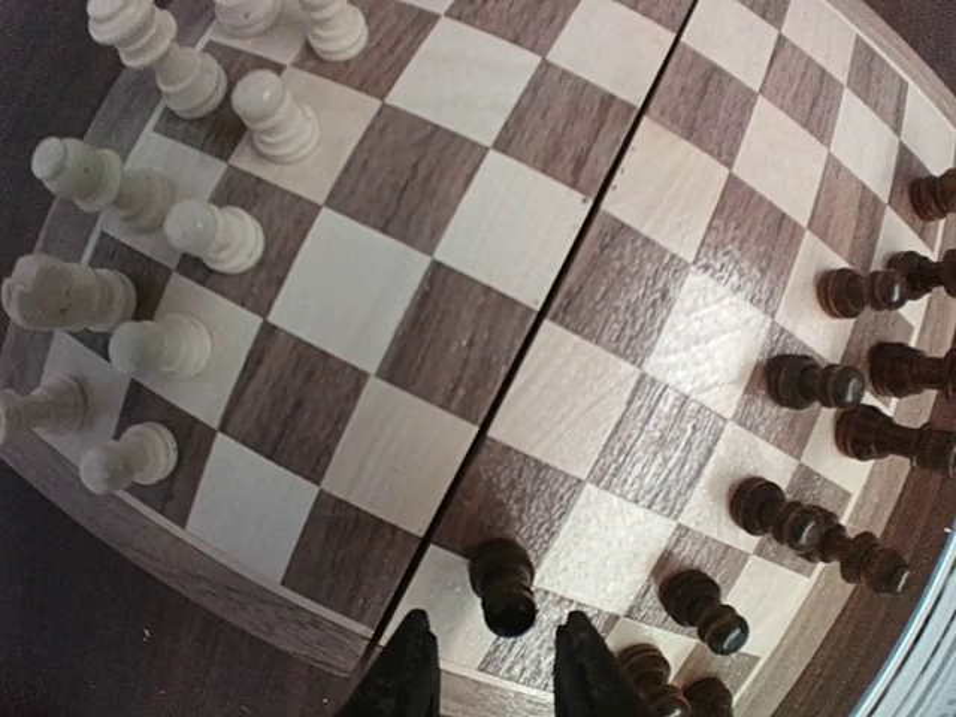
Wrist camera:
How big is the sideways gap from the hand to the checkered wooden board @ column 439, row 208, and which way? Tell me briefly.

Around 14mm to the left.

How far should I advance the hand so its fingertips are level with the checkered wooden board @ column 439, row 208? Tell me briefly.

Looks like 56mm.

